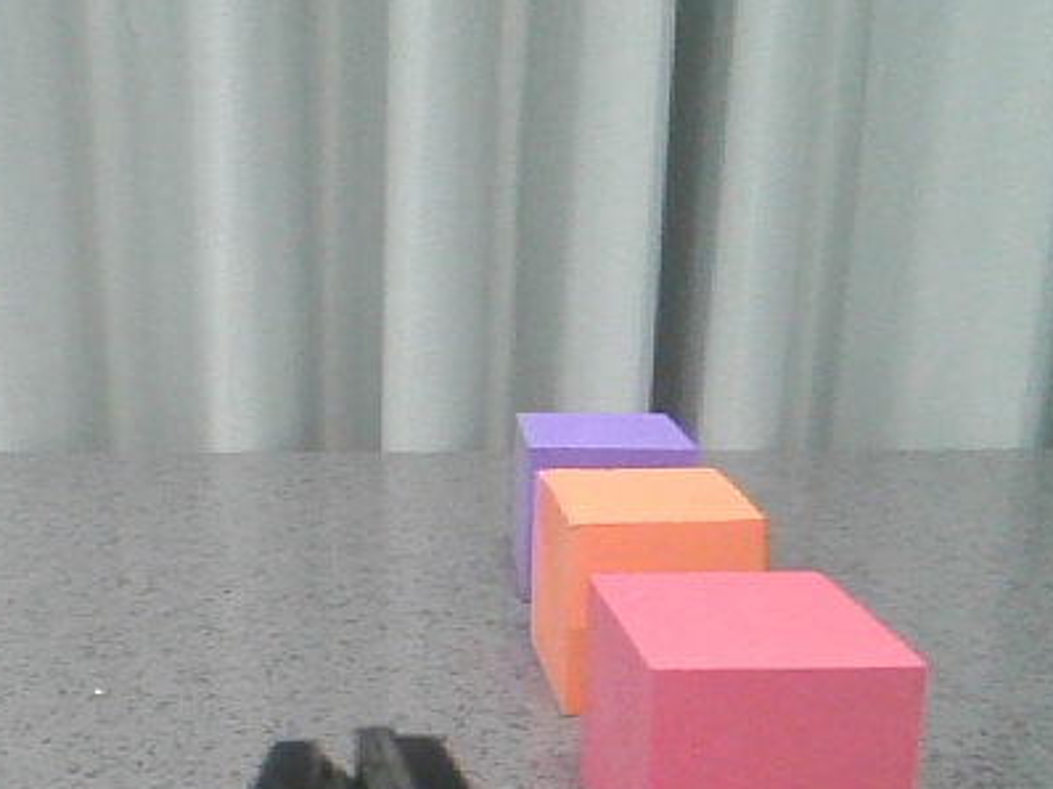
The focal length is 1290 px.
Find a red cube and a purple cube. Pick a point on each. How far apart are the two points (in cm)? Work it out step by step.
Red cube: pixel (755, 705), depth ≈ 27.6 cm
Purple cube: pixel (554, 440), depth ≈ 47.7 cm
Offset in the image plane ≈ 7.1 cm
Depth offset = 47.7 - 27.6 = 20.1 cm
Total distance = √(offset in the image plane² + depth offset²) = √(7.1² + 20.1²) = 21.3 cm
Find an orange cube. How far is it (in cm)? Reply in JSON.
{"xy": [601, 520], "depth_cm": 37.3}
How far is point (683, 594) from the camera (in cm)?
31.6
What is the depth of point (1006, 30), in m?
0.66
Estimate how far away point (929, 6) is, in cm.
66.7
